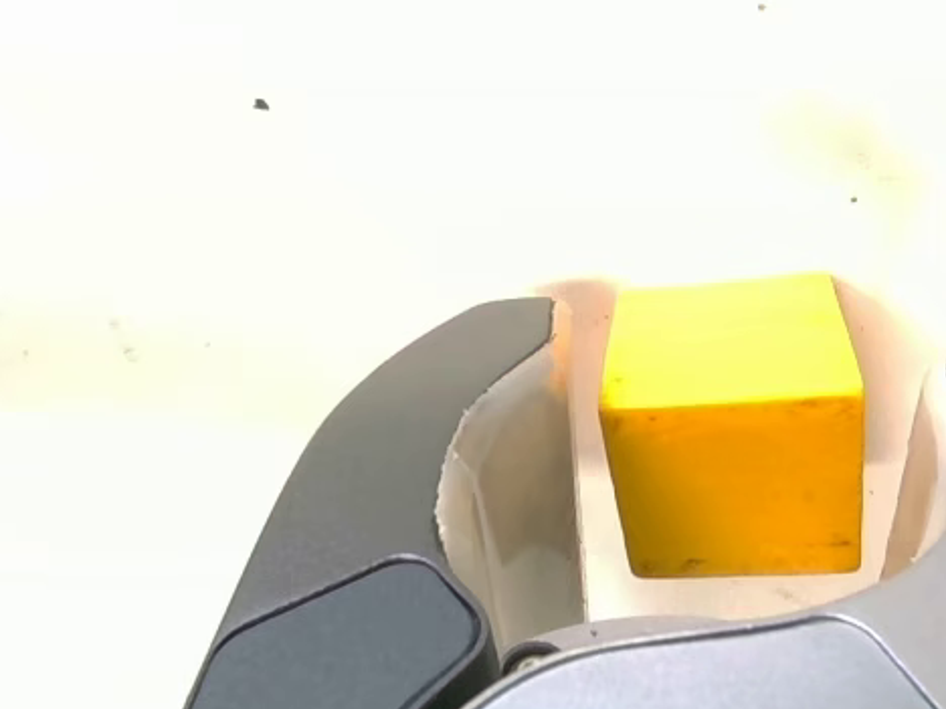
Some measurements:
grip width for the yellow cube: 0.038 meters
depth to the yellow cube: 0.118 meters
